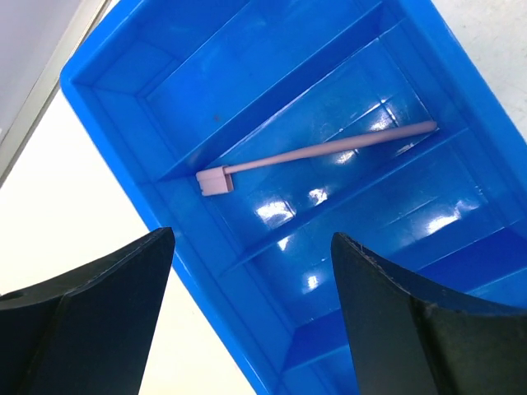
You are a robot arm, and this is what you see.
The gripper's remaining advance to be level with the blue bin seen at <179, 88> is 0.166 m.
